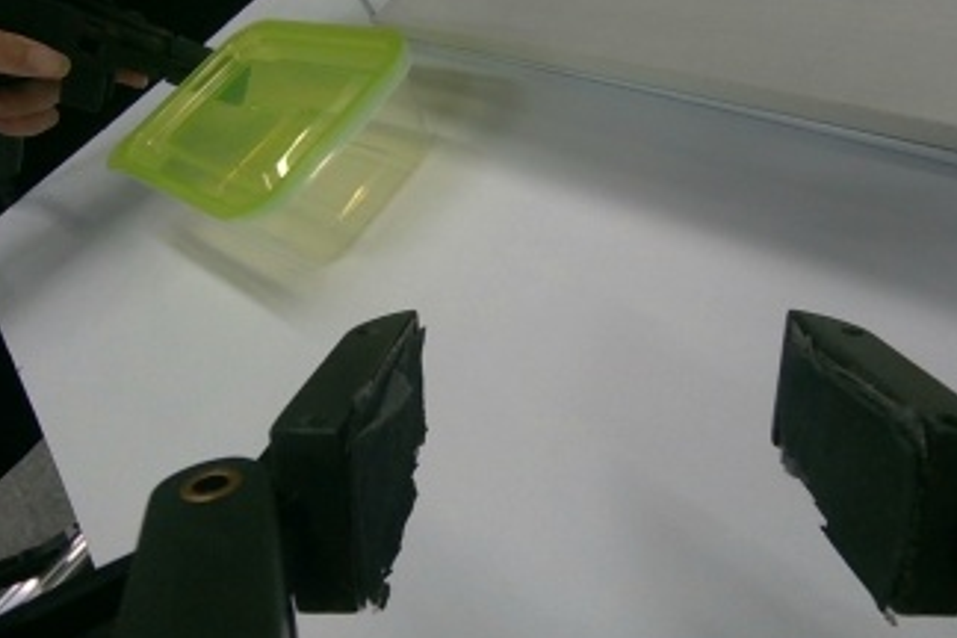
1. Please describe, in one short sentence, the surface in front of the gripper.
It is a plain, flat white surface.
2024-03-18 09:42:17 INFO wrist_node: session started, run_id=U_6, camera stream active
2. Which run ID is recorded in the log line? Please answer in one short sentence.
The recorded run ID is U_6.
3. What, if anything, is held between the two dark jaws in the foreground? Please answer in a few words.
Nothing; the jaws are empty.
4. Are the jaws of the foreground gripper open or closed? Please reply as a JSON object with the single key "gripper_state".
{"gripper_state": "open"}
5. Check whether the width of the container at 261,110 is under 30 cm.
Yes
